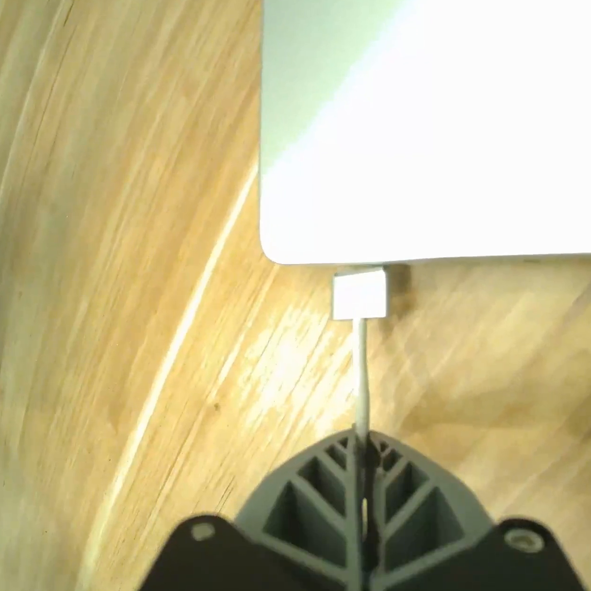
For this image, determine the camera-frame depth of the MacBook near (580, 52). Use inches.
3.5 in.
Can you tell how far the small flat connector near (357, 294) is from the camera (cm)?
12.2 cm.
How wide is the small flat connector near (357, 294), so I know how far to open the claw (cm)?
1.5 cm.
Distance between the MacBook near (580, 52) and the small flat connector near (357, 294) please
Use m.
0.076 m.
